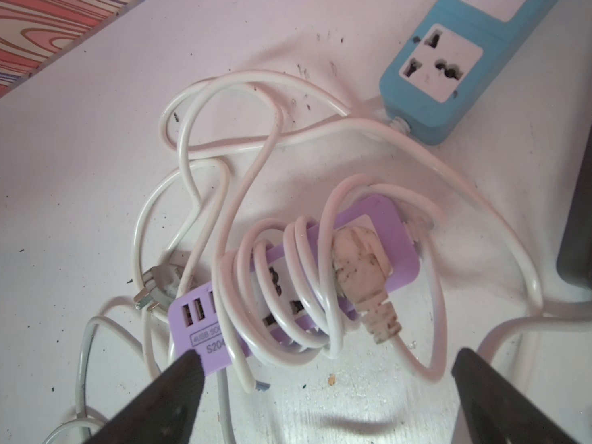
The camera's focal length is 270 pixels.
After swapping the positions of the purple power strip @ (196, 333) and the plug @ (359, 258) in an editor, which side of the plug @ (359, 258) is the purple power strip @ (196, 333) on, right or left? Right
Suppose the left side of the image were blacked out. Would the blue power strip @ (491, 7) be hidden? No
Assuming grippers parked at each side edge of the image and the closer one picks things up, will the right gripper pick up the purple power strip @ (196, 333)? No
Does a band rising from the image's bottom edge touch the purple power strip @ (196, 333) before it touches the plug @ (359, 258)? Yes
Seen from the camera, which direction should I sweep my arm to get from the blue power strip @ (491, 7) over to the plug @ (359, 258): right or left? Left
